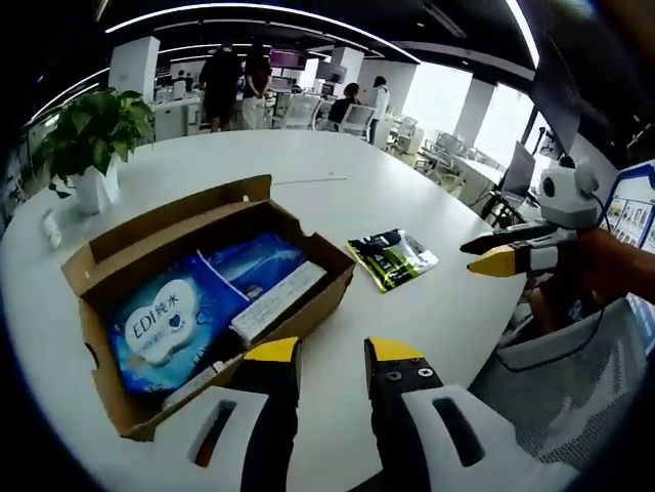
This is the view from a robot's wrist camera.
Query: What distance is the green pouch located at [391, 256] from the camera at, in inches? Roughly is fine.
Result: 15in
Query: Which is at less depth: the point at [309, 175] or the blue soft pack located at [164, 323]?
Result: the blue soft pack located at [164, 323]
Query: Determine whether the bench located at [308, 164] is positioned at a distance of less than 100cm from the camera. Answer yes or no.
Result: yes
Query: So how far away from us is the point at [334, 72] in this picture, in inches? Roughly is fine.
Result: 119in
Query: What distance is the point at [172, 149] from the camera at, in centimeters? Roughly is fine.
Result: 60cm
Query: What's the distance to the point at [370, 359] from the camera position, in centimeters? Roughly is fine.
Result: 9cm
